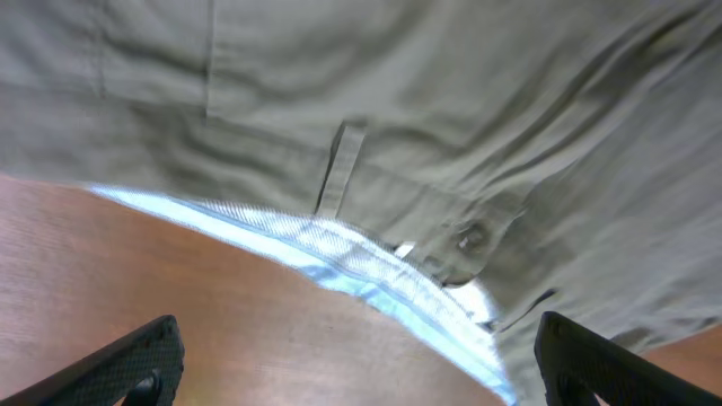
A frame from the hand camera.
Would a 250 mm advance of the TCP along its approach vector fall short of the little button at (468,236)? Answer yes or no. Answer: no
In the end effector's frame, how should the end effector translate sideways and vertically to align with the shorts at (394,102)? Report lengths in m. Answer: The alignment correction needed for the shorts at (394,102) in the tool frame is 0.016 m to the right and 0.038 m up.
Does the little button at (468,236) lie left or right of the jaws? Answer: Right for the little button at (468,236).
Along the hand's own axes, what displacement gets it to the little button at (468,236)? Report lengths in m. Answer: Go 0.066 m to the right, 0.045 m down and 0.124 m forward.
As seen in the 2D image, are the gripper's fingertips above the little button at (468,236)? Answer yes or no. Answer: No.
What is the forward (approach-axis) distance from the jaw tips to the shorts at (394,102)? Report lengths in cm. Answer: I'd say 11.0 cm.
